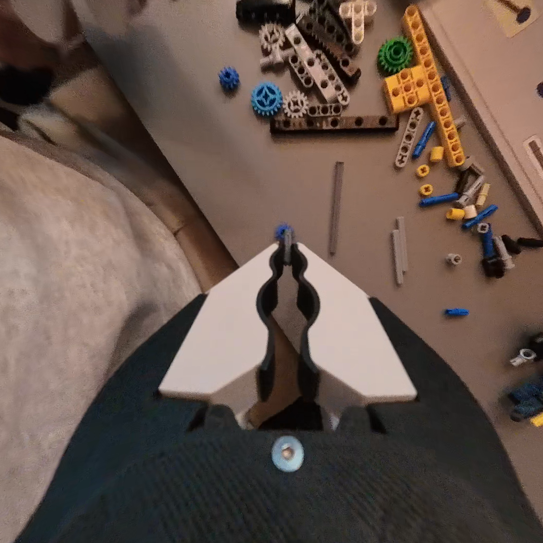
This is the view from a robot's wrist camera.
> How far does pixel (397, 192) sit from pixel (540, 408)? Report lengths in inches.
About 7.0 inches
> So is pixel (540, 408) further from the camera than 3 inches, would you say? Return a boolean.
True
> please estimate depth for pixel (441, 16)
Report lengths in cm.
About 16.1 centimetres
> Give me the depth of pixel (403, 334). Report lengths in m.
About 0.077 metres
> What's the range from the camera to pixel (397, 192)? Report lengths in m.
About 0.185 metres
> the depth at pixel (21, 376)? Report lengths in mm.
About 128 millimetres
